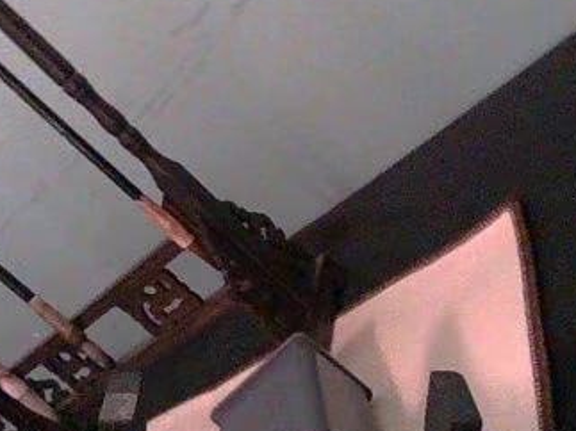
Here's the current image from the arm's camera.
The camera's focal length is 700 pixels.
Q1. Pixel (239, 330) to pixel (491, 139), how far?
A. 32.0 inches
B. 16.9 inches
C. 8.9 inches
D. 60.8 inches
A1. C.

Q2. How far is pixel (551, 123) located from pixel (339, 275)?
A. 6.2 inches
B. 1.3 inches
C. 2.9 inches
A2. A.

Q3. Which is at a greater distance from the camera, pixel (109, 48) or pixel (132, 280)?
A. pixel (132, 280)
B. pixel (109, 48)
A3. B.

Q4. Pick the farther one: pixel (239, 269) or pixel (239, 330).
A. pixel (239, 330)
B. pixel (239, 269)
A4. A.

Q5. Pixel (551, 123) — depth?
A. 3.6 inches
B. 7.5 inches
C. 15.7 inches
A5. C.

Q6. Depth of pixel (339, 275) from the viewer?
A. 9.2 inches
B. 35.0 inches
C. 4.7 inches
D. 18.0 inches
A6. D.

Q7. What is the distance between the camera and pixel (491, 139)?
A. 65.7 inches
B. 33.7 inches
C. 127.8 inches
D. 17.3 inches
A7. D.

Q8. What is the distance between pixel (109, 48) and pixel (239, 269), measured point to point?
A. 6.2 inches
B. 9.3 inches
A8. B.

